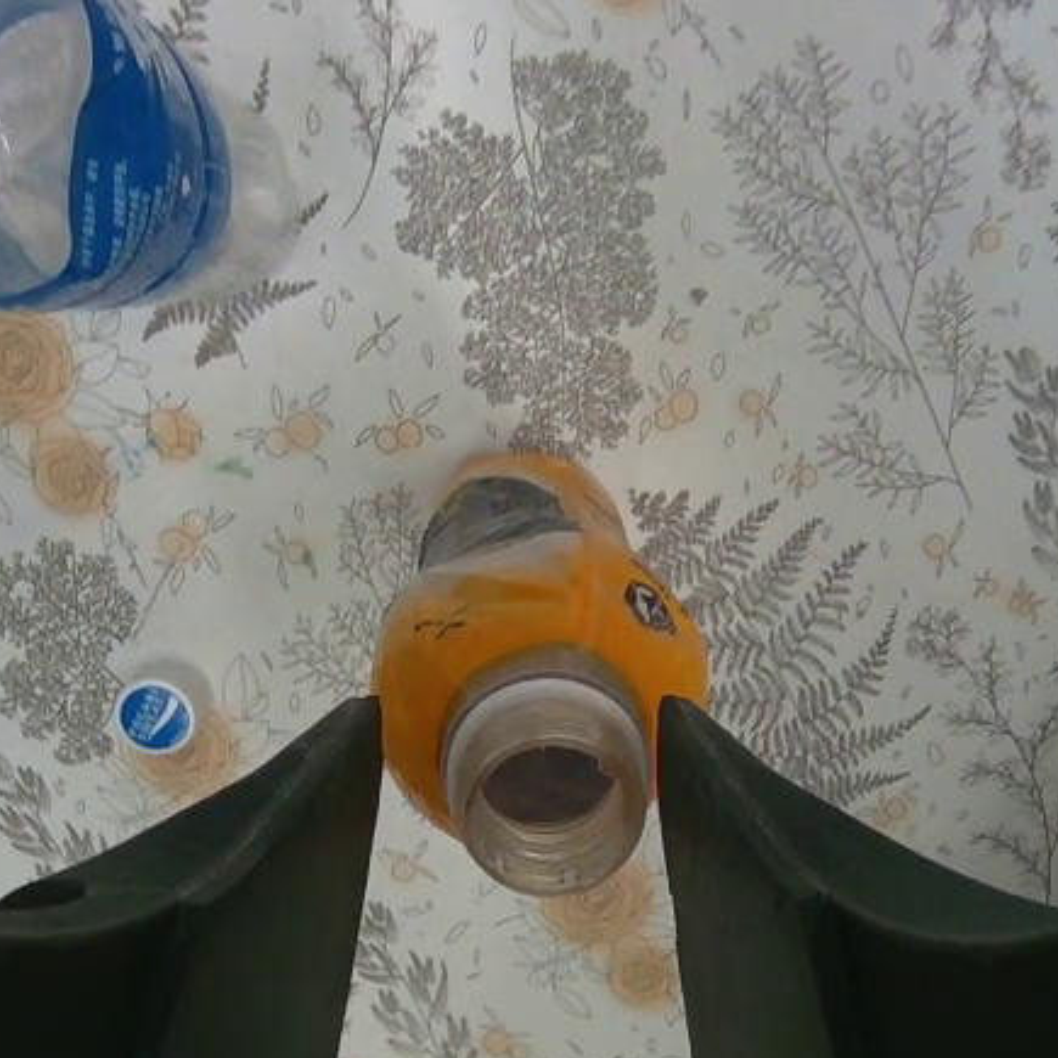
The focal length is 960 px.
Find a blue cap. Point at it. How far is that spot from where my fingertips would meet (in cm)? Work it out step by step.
Where the fingertips would meet: pixel (517, 717), depth ≈ 14.9 cm
Blue cap: pixel (154, 713), depth ≈ 34.0 cm
Ahead = object depth − fingertip depth = 34.0 − 14.9 = 19.1 cm
Right of the fingertips ≈ -13.1 cm
Down from the fingertips ≈ 2.4 cm
Total distance = √(ahead² + right² + down²) = √(19.1² + (-13.1)² + 2.4²) = 23.3 cm
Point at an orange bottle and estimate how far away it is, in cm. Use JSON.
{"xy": [546, 779], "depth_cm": 14.1}
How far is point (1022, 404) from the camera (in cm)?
33.9
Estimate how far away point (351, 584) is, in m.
0.345
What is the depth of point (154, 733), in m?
0.341
